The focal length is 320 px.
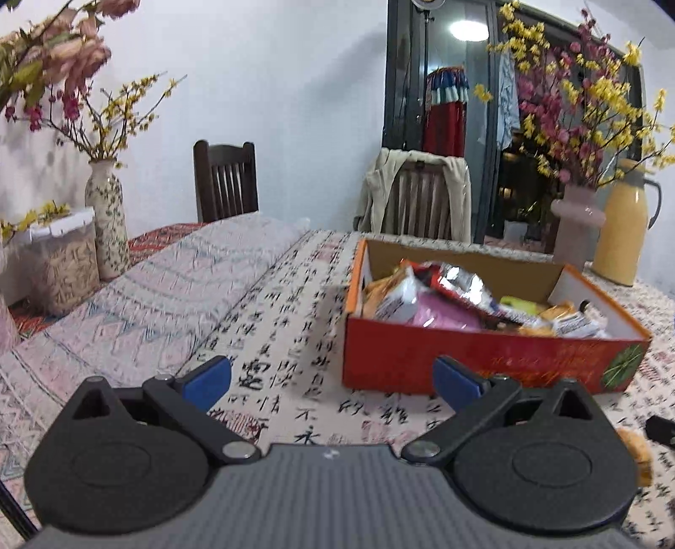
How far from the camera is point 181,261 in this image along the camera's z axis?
1.466 ft

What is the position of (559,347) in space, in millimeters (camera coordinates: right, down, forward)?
(185, 55, 204)

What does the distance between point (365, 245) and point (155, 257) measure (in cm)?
32.0

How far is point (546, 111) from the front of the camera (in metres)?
0.498

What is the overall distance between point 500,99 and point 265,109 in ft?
6.404

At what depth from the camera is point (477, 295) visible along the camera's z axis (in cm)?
27.6

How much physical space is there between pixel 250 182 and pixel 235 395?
3.630ft

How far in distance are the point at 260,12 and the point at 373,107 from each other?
3.184ft

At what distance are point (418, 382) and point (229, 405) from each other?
151 millimetres

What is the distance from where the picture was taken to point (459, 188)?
1326 millimetres

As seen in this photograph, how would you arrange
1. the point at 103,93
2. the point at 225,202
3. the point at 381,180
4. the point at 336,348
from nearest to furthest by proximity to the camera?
the point at 336,348
the point at 103,93
the point at 225,202
the point at 381,180

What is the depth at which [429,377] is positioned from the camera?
0.233 m

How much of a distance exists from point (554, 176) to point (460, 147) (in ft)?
2.696

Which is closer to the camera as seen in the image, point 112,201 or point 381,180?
point 112,201

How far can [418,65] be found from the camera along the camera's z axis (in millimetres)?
1621

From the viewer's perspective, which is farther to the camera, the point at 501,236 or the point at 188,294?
the point at 501,236

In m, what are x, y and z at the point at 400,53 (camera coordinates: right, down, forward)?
(0.460, -1.520, 1.687)

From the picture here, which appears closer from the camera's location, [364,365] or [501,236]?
[364,365]

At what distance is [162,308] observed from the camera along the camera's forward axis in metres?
0.343

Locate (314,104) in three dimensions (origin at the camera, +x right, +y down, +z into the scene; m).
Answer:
(-0.113, -1.071, 1.709)

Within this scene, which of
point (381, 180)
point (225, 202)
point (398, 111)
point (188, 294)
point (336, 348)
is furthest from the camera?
point (398, 111)

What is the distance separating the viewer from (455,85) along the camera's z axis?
4.087ft

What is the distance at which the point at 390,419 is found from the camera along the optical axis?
220 millimetres
